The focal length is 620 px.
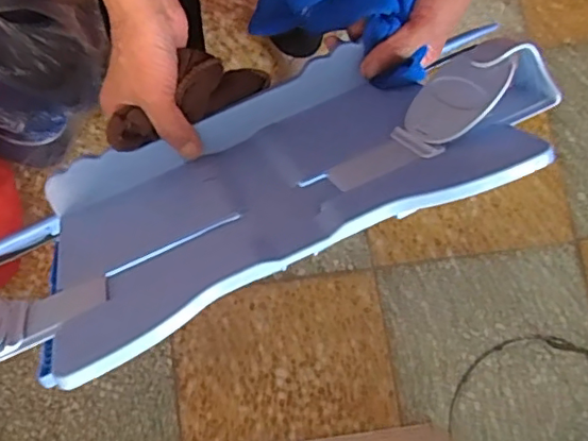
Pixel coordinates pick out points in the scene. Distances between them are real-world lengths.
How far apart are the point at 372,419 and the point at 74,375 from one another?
0.951 metres

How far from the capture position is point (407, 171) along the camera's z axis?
1.261 ft

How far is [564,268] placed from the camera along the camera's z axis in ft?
4.117

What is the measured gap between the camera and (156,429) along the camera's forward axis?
1149 millimetres

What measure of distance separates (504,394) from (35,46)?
1058 millimetres

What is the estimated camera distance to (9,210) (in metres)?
0.994

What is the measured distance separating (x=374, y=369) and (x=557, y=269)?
41.4cm

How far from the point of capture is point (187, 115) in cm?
47.2

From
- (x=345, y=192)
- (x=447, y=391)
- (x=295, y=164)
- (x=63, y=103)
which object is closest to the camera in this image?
(x=345, y=192)

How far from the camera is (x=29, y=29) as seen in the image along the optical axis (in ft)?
3.203

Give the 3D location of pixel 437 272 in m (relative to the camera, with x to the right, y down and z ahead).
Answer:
(0.280, 0.101, 1.240)

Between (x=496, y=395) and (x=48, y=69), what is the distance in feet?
3.308

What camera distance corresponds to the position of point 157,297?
346 mm

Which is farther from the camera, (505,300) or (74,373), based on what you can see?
(505,300)

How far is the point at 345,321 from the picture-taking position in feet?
3.991

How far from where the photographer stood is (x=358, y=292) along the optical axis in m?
1.227

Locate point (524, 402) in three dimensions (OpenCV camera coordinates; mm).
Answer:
(437, 345, 1223)

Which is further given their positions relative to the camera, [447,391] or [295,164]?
[447,391]

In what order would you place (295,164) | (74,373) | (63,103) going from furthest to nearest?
(63,103) → (295,164) → (74,373)

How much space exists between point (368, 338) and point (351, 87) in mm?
791

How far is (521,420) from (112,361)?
3.570 feet

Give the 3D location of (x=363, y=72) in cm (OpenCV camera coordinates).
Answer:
(5.5, -12.0, 49.7)
